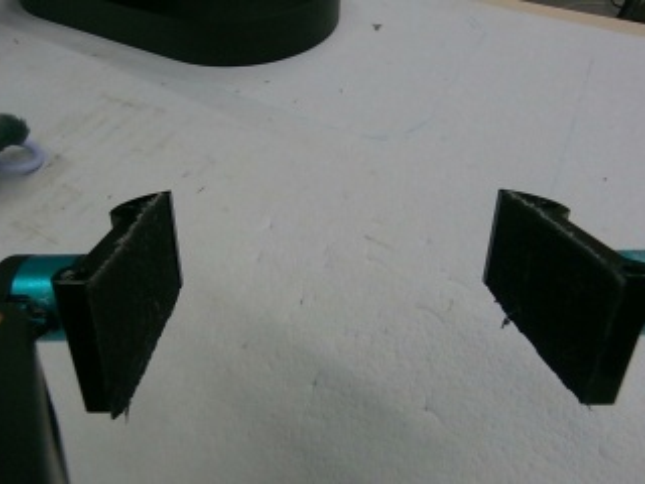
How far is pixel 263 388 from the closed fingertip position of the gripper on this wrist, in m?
0.060

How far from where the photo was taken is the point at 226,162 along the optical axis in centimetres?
22.4

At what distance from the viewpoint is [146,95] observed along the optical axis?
26.4cm

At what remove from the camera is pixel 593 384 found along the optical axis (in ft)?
0.265

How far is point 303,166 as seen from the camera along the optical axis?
222 mm

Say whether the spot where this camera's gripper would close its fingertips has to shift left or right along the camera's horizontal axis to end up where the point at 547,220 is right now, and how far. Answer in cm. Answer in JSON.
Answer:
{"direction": "right", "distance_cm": 4.3}

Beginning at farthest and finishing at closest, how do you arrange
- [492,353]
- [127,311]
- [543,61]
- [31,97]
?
[543,61] > [31,97] > [492,353] > [127,311]

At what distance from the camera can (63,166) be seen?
8.69 inches

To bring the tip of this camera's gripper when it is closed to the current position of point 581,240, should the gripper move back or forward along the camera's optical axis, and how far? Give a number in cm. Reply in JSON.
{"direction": "back", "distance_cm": 2.9}

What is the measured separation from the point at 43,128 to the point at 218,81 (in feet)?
0.350

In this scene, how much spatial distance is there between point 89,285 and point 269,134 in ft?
0.602

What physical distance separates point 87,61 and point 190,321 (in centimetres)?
23.1

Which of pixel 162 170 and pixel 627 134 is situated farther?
pixel 627 134

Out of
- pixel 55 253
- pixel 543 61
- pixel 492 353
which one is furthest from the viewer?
pixel 543 61

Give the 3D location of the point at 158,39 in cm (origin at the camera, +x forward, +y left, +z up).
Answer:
(28.8, 11.1, 13.6)

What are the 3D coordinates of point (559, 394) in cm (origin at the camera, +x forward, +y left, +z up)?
(14.9, -7.8, -5.1)

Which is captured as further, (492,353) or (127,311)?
(492,353)

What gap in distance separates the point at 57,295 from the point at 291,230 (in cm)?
13.0

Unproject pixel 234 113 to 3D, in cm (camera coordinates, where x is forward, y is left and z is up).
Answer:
(25.2, 5.1, 7.4)

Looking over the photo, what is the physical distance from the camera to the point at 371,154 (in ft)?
0.751

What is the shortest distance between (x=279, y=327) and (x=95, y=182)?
126 millimetres

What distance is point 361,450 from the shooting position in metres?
0.136

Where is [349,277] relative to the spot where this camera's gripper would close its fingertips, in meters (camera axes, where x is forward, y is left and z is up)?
(0.066, -0.008, -0.008)

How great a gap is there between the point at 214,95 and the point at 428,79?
0.133 m

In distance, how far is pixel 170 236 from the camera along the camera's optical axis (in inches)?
4.25

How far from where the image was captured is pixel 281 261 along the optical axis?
18.3cm

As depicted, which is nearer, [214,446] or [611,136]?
[214,446]
